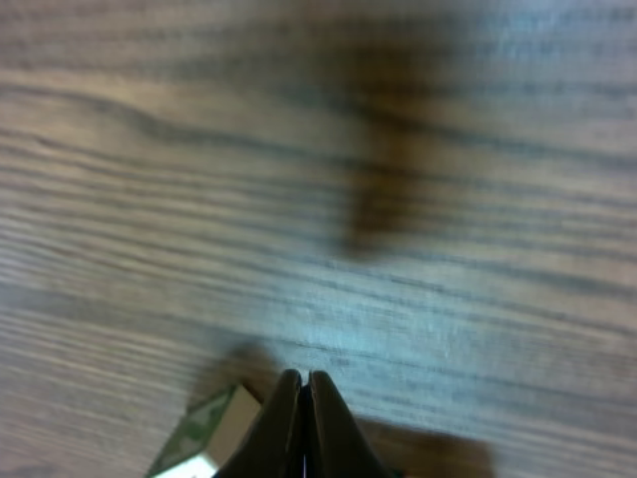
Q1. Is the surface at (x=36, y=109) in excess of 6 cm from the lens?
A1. yes

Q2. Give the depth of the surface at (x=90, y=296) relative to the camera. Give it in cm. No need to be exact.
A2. 14

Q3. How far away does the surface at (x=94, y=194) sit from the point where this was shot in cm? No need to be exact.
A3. 13

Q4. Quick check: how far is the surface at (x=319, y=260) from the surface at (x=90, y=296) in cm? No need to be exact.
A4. 8

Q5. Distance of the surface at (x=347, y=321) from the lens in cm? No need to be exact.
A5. 13

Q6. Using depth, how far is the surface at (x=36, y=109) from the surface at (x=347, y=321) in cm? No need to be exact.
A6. 11

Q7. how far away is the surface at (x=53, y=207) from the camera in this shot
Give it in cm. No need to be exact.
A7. 13

